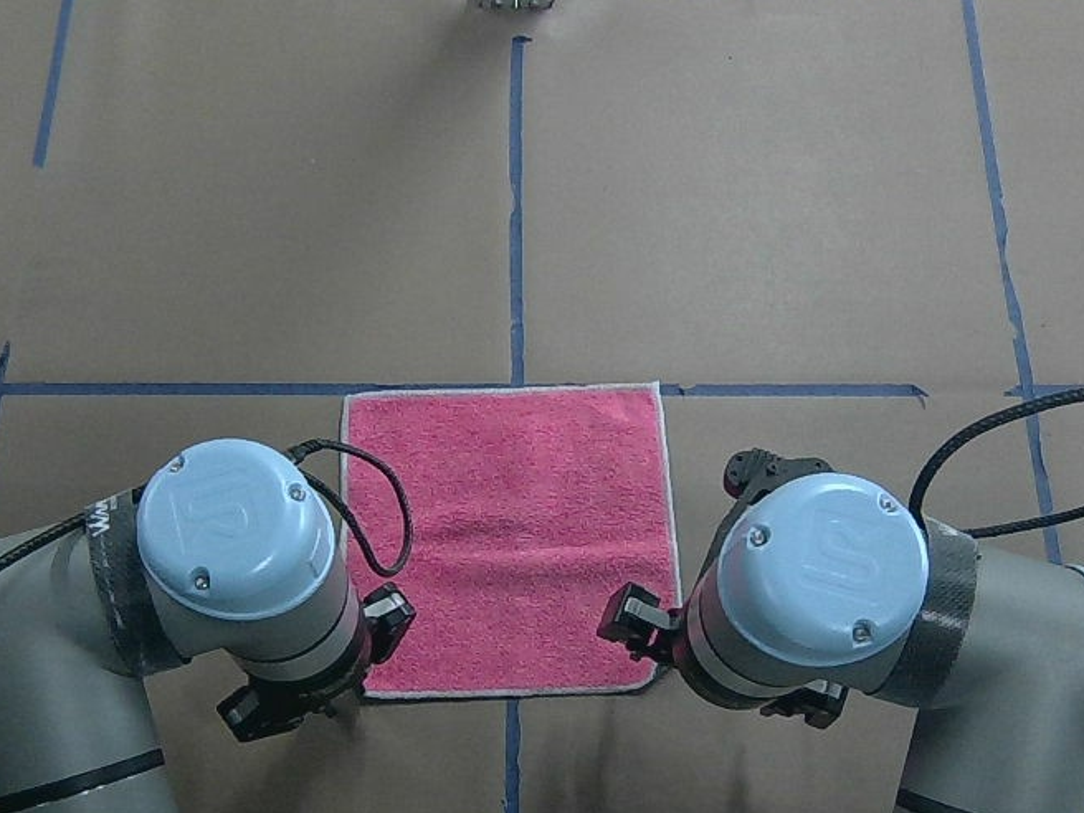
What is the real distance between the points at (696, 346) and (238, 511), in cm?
51.2
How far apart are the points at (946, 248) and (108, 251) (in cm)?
68.2
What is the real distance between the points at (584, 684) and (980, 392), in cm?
38.9
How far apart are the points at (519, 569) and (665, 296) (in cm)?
26.1
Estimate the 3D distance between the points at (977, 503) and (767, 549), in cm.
47.3
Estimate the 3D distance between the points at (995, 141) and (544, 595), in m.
0.560
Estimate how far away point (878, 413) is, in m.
0.893
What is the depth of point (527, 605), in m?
0.831
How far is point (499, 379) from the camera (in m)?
0.899
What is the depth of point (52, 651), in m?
0.490
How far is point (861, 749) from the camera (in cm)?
79.8
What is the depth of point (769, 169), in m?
0.974
